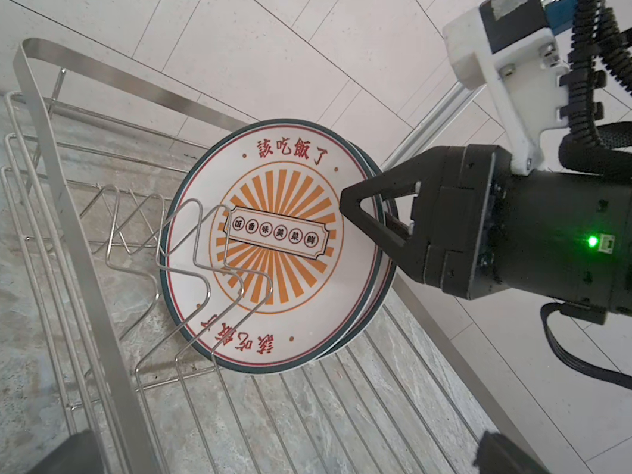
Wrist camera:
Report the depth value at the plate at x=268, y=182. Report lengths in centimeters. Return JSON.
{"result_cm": 32.5}
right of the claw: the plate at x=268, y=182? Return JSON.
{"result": false}
